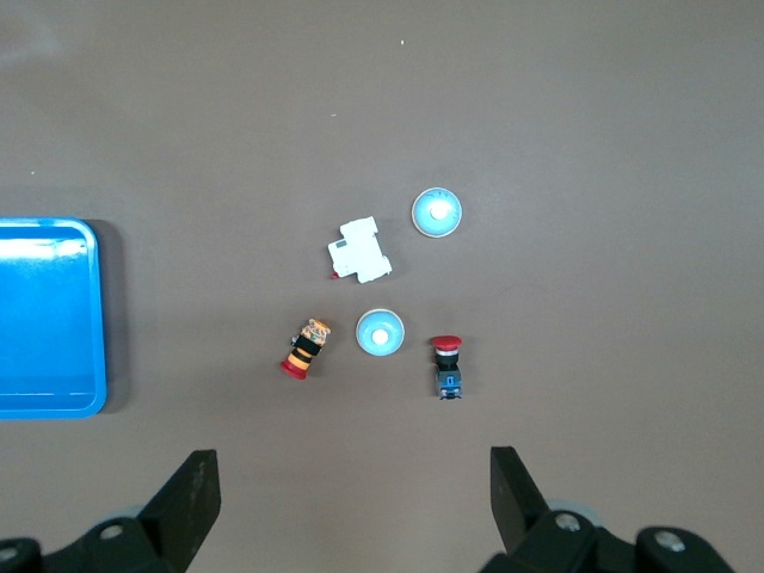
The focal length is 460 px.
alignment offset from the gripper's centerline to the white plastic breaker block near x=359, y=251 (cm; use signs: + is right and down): -1.6, -5.7
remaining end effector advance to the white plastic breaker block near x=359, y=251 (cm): 42.7
